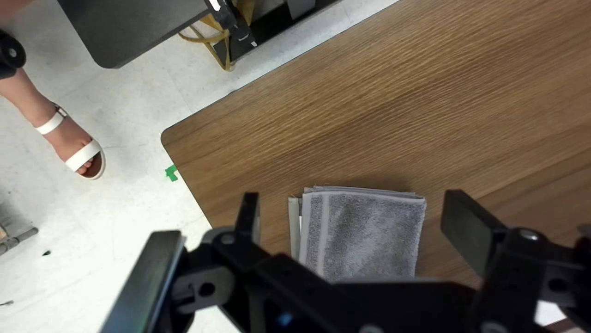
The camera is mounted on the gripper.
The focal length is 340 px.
Let me know the depth of the towel at (x=369, y=231). Measure in centimetres. I'd estimate 48.4 centimetres.
Can you measure the towel at (x=369, y=231) to point (x=324, y=22), in centimetres? Looks like 83.4 centimetres.
Using depth, how far is point (x=145, y=181) from point (x=446, y=100), in centimetres? Looks like 110.8 centimetres.
Which is nearer in depth, point (x=560, y=243) or point (x=145, y=181)? It looks like point (x=560, y=243) is nearer.
closer to camera: point (x=446, y=100) or point (x=171, y=111)? Pretty sure it's point (x=446, y=100).
From the camera, how far is point (x=128, y=74), in centimetres? Roughly 114.7 centimetres from the viewpoint.
